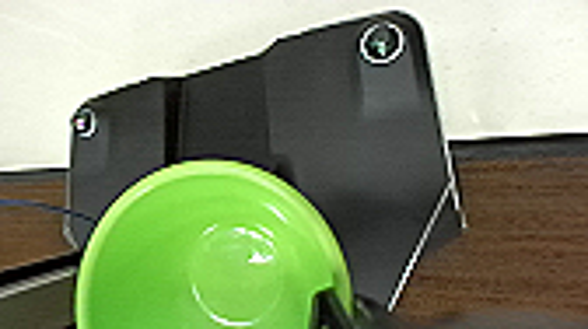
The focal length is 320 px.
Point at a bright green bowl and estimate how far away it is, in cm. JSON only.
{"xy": [211, 257], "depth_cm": 17.4}
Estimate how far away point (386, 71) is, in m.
0.412
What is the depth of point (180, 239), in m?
0.175
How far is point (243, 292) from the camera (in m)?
0.168
